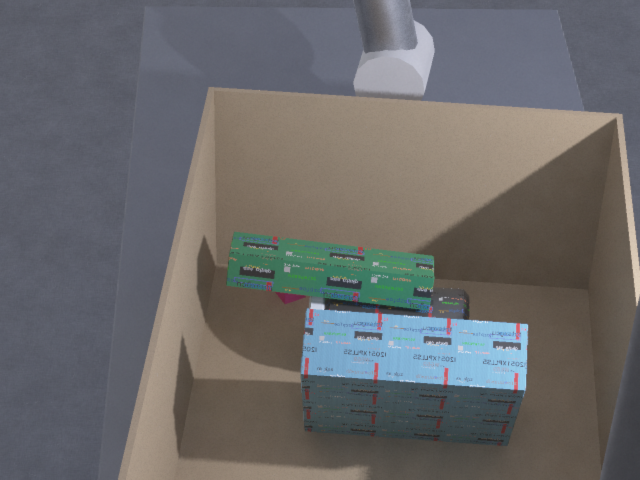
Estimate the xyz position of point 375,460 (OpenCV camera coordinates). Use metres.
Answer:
(0.051, 0.203, 1.559)

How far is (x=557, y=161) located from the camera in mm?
1661

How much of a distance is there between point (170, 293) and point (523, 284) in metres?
0.48

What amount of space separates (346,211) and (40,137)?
5.546 feet

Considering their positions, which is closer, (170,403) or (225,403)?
(170,403)

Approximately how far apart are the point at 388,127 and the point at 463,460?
0.33 meters

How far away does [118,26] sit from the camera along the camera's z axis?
362.9 centimetres

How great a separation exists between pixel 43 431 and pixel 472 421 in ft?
4.28

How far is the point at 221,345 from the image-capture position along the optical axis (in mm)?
1676

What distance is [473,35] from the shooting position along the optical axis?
84.63 inches

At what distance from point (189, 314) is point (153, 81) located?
55.4cm

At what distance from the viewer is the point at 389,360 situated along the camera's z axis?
4.704ft

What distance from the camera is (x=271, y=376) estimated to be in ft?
5.39

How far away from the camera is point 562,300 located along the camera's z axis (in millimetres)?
1744

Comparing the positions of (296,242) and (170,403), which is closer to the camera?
(170,403)

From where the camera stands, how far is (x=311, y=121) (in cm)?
165.4

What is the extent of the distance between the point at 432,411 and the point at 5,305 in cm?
155.2

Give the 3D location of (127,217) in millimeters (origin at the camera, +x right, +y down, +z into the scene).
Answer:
(-209, -24, 1837)

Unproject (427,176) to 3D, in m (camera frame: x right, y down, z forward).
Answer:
(0.107, -0.063, 1.685)

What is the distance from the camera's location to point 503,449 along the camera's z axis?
5.166 ft
